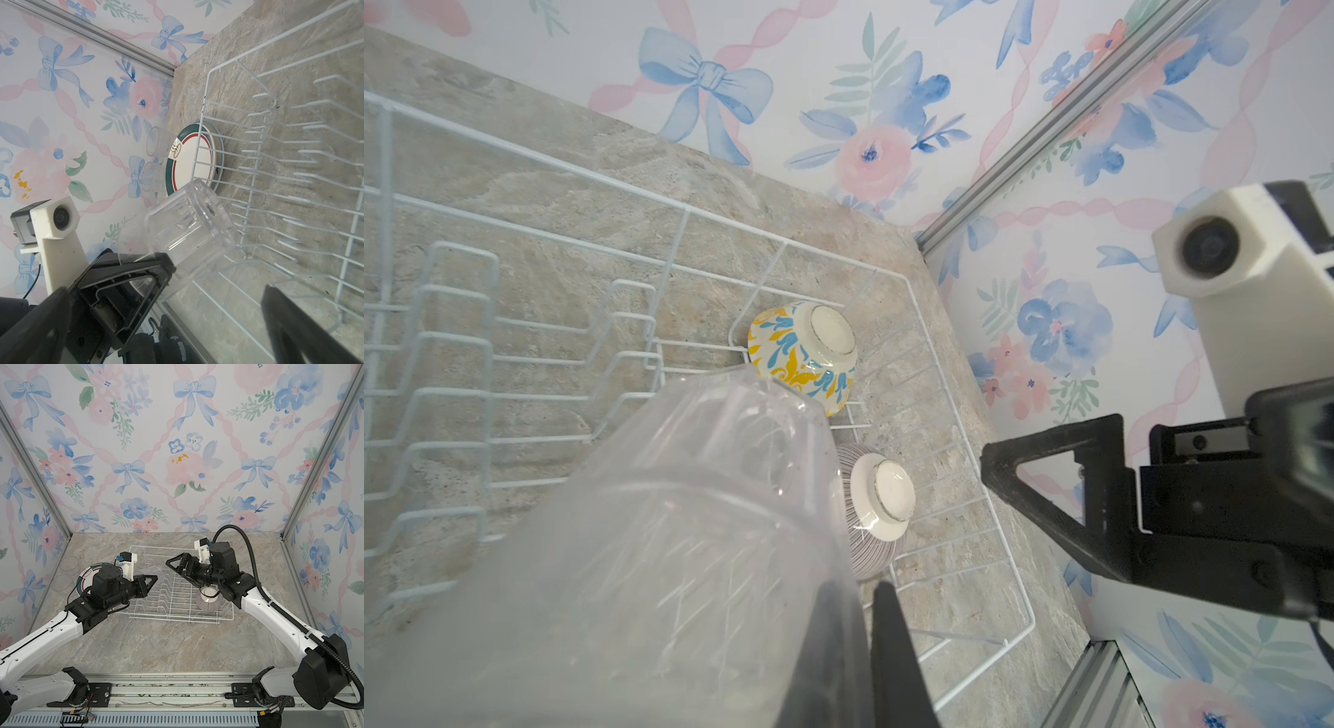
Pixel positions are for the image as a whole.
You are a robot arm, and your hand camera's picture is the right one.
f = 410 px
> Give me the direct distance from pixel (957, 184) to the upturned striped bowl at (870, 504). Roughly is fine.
approx. 63 cm
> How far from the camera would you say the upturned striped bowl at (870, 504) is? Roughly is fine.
approx. 33 cm
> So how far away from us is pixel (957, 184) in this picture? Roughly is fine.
approx. 76 cm
